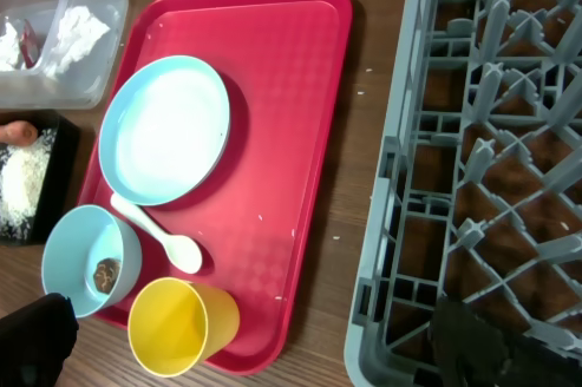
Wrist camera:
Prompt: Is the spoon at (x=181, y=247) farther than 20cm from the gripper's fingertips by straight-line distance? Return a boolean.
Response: True

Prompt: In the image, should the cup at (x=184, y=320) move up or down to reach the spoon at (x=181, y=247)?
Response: Up

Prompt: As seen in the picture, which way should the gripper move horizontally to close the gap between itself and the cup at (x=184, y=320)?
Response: Left

